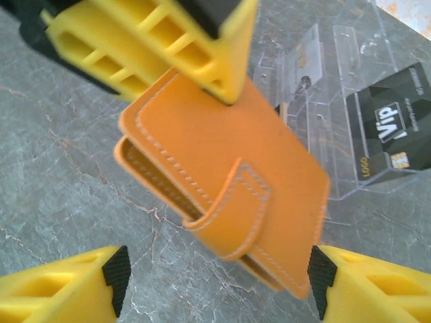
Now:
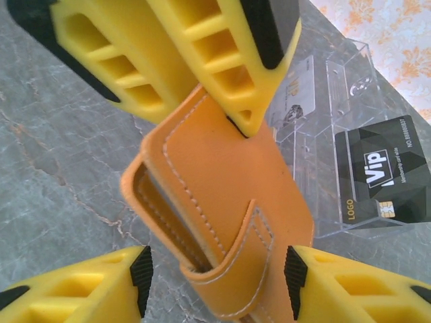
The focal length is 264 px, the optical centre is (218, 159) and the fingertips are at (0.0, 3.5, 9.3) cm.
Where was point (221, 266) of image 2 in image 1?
[208, 212]
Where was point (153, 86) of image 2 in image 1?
[135, 75]
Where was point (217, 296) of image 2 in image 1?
[212, 240]
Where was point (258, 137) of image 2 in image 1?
[245, 104]
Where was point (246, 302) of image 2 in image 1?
[240, 243]
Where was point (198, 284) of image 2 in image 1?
[194, 230]
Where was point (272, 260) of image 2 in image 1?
[268, 210]
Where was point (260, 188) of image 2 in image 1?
[249, 148]
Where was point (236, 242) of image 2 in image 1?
[221, 193]
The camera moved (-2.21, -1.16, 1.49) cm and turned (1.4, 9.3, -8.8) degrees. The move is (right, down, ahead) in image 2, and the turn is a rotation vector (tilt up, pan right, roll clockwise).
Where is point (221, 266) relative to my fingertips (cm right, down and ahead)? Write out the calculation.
In image 1: (208, 212)
Lens distortion: small
Without the rotation = (208, 212) rotated by (-1.4, -9.3, 8.8) degrees = (156, 214)
Disparity in x = 156 - 221 = -65 px
Pixels from centre = 156 - 218 = -62 px
Depth = (focal length * move right - pixels from centre * move ahead) / disparity = (264 * (-2.21) - (-62) * 1.49) / (-65) = (-583.44 - (-92.38)) / (-65) = -491.06 / (-65) = 7.6 cm
Right of the camera = (x - centre x) * depth / focal length = (221 - 218) * 7.6 / 264 = 0.1 cm
Down from the camera = (y - centre y) * depth / focal length = (266 - 159) * 7.6 / 264 = 3.1 cm
From the fingertips = (right, down, depth) - fingertips = (0.1, 3.1, 7.6) - (0.0, 3.5, 9.3) = (0.1, -0.4, -1.7) cm
If I closed now, would that point be between the fingertips? maybe
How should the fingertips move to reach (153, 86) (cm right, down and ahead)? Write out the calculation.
In image 1: (135, 75)
Lens distortion: small
Without the rotation = (135, 75) rotated by (-1.4, -9.3, 8.8) degrees = (101, 61)
Disparity in x = 101 - 153 = -52 px
Pixels from centre = 101 - 218 = -117 px
Depth = (focal length * move right - pixels from centre * move ahead) / disparity = (264 * (-2.21) - (-117) * 1.49) / (-52) = (-583.44 - (-174.33)) / (-52) = -409.11 / (-52) = 7.9 cm
Right of the camera = (x - centre x) * depth / focal length = (153 - 218) * 7.9 / 264 = -1.9 cm
Down from the camera = (y - centre y) * depth / focal length = (86 - 159) * 7.9 / 264 = -2.2 cm
From the fingertips = (right, down, depth) - fingertips = (-1.9, -2.2, 7.9) - (0.0, 3.5, 9.3) = (-1.9, -5.7, -1.4) cm
If I closed now, would that point be between the fingertips? no
